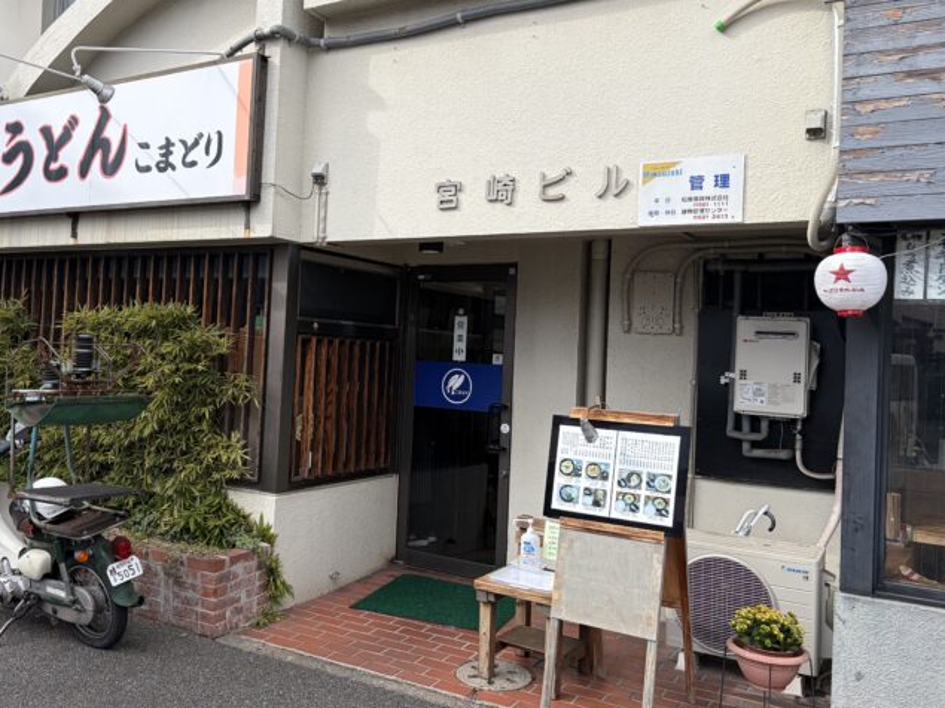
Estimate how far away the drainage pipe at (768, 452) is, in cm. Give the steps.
Edge pixels: (741, 448), (793, 455)
Actual size ≈ 27.9 cm
Size in pixels = √((793 - 741)² + (455 - 448)²) = 52 px
Focal length ≈ 890 px
Depth = focal length · actual size / size in pixels = 890 · 27.9 / 52 = 477.5 cm
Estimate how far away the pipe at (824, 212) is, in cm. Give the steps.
Edge pixels: (831, 165), (825, 252)
Actual size ≈ 35.6 cm
Size in pixels = √((831 - 825)² + (252 - 165)²) = 87 px
Depth = focal length · actual size / size in pixels = 890 · 35.6 / 87 = 364.2 cm
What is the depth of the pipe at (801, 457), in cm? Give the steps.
Edge pixels: (794, 431), (836, 478)
Actual size ≈ 32.7 cm
Size in pixels = √((836 - 794)² + (478 - 431)²) = 63 px
Depth = focal length · actual size / size in pixels = 890 · 32.7 / 63 = 462.0 cm
